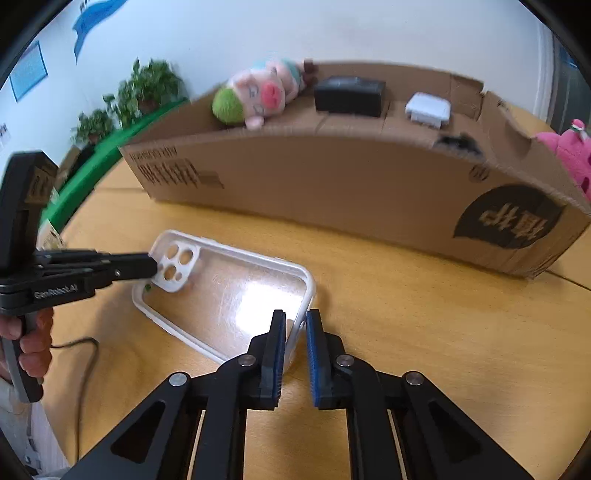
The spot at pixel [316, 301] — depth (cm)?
14.1 cm

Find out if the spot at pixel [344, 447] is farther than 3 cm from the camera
yes

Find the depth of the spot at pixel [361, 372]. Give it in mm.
66 mm

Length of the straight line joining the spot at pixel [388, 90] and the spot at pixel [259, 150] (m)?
0.348 m

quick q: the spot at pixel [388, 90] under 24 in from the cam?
yes

